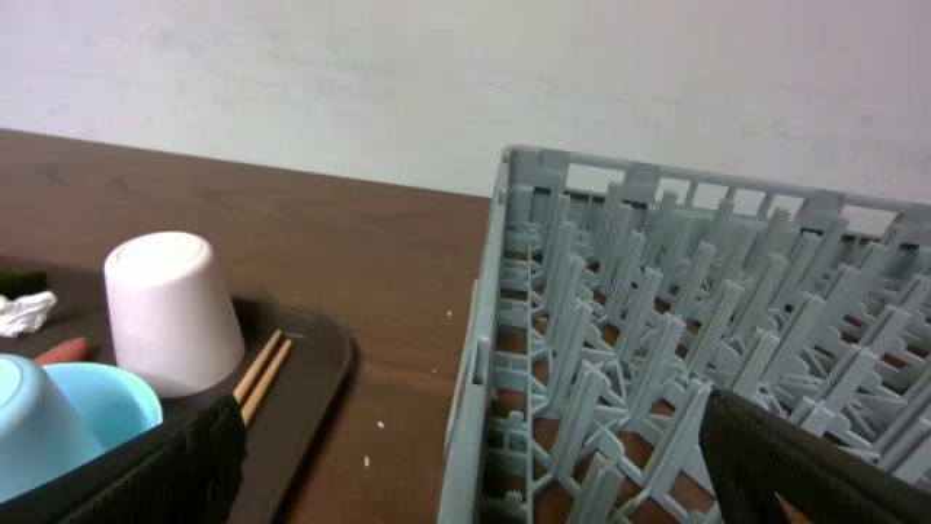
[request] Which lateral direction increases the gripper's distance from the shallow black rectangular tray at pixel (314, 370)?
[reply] Right
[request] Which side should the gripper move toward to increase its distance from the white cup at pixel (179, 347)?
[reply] Right
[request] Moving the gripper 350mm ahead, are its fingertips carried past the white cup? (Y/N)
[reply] Y
